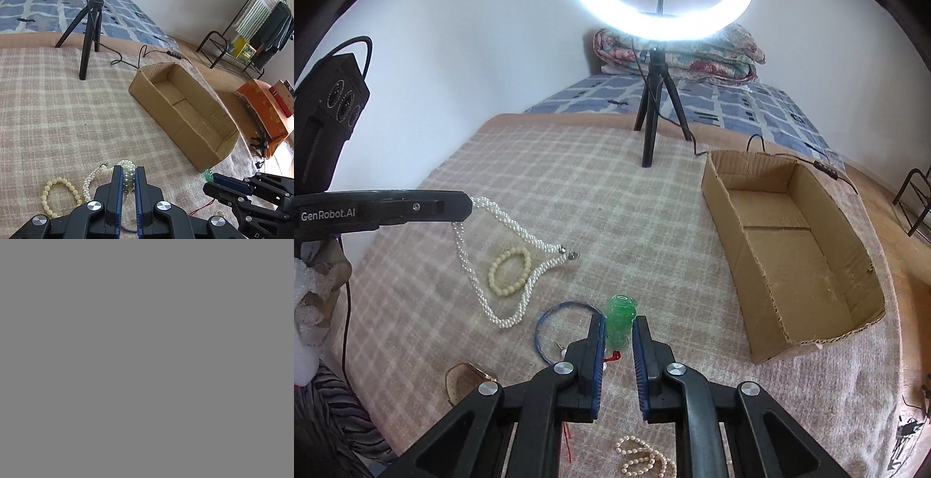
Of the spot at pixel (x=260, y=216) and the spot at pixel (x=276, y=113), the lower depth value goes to the spot at pixel (x=260, y=216).
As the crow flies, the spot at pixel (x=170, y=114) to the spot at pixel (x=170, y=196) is 15.2 centimetres.
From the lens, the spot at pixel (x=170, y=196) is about 28.4 centimetres away.
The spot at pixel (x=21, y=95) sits 25.7 centimetres from the camera.
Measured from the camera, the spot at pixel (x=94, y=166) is 25.4 centimetres away.
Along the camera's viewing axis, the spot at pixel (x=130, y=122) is 34.2 centimetres out.
